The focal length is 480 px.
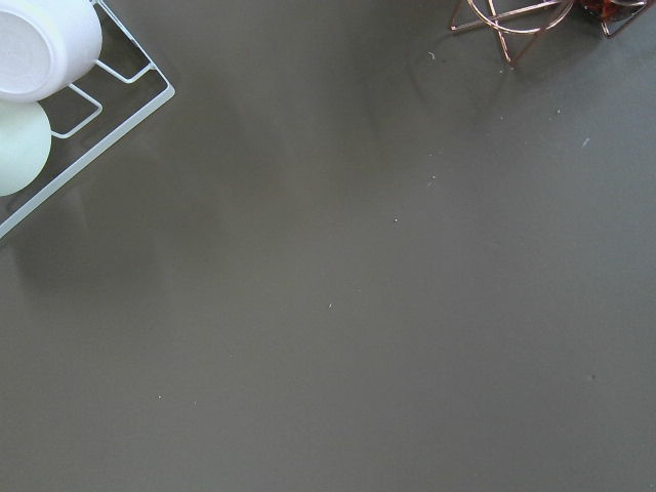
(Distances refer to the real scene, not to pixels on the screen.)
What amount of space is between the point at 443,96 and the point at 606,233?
0.179 meters

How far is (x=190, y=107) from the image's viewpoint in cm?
41.3

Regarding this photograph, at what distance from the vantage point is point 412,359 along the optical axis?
0.399 metres

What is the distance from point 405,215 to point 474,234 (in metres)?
0.060

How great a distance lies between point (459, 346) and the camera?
39.9 centimetres

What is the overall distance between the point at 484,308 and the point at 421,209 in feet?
0.320

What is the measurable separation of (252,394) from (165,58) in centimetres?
29.9

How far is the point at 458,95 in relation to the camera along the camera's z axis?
409 millimetres

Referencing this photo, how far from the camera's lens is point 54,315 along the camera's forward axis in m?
0.407

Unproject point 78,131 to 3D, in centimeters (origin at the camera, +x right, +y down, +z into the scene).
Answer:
(-21.7, -10.2, 41.3)

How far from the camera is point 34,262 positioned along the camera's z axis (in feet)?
1.344

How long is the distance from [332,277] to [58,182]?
249mm

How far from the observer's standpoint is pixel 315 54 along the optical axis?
0.413 m

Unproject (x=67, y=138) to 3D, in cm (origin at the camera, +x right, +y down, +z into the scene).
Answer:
(-22.7, -9.5, 41.3)

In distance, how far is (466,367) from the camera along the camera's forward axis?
0.398m

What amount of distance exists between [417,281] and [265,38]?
248 millimetres

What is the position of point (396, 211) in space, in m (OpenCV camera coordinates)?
(0.058, -0.032, 0.406)

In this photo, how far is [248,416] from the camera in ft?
1.313
